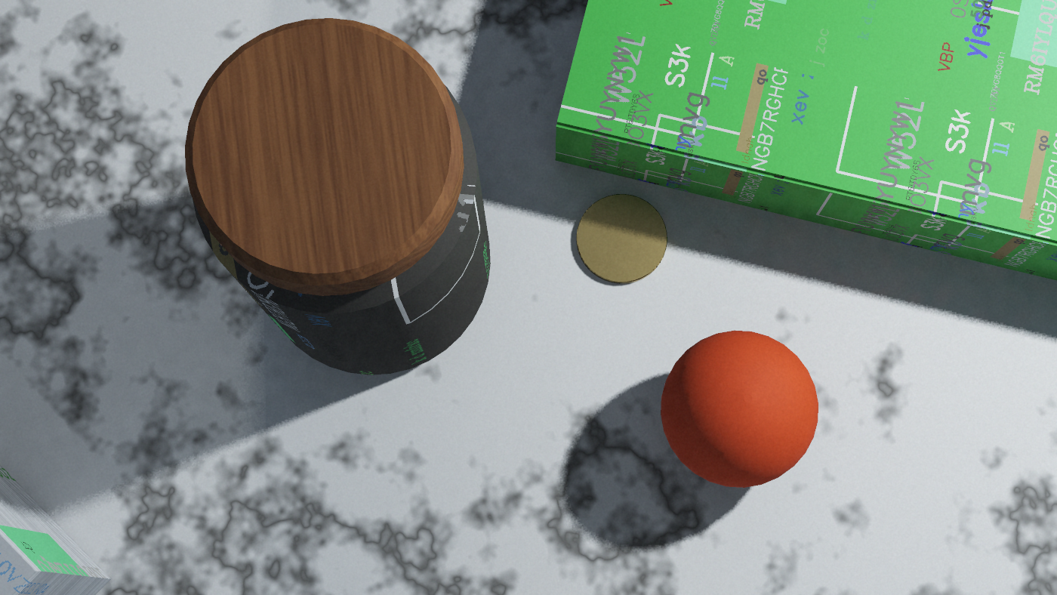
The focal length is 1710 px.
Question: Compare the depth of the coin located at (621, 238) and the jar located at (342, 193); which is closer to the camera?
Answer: Measured from the camera, the closer of the coin located at (621, 238) and the jar located at (342, 193) is the jar.

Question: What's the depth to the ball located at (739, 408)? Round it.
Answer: The z-distance from the camera to the ball located at (739, 408) is 41 cm.

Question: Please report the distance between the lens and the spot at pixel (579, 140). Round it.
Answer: The spot at pixel (579, 140) lies at roughly 44 cm from the camera.

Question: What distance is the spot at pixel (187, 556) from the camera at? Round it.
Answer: From the lens, the spot at pixel (187, 556) is about 45 cm away.

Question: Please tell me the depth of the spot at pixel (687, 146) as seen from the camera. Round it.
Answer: The spot at pixel (687, 146) is at a depth of 43 cm.

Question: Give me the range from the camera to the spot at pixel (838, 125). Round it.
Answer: In this image, the depth of the spot at pixel (838, 125) is roughly 43 cm.

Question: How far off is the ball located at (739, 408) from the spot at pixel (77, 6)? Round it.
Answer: The ball located at (739, 408) lies at a distance from the spot at pixel (77, 6) of about 22 cm.

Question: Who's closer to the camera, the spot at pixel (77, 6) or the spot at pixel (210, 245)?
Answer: Between the spot at pixel (210, 245) and the spot at pixel (77, 6), the nearer to the camera turns out to be the spot at pixel (210, 245).

